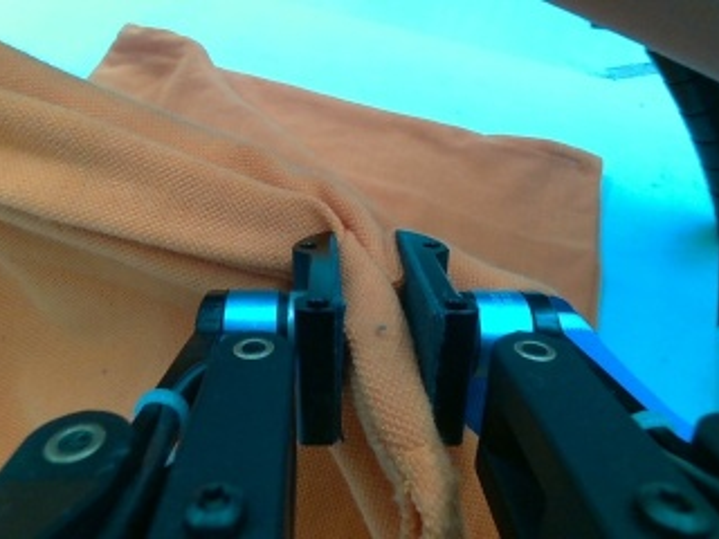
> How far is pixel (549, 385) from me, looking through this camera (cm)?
6.8 centimetres
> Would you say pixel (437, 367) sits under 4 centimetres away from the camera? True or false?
false
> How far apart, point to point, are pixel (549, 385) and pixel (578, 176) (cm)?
22.1 centimetres
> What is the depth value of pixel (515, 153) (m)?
0.264 metres
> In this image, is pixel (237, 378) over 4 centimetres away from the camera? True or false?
true
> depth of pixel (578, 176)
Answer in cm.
26.0 centimetres
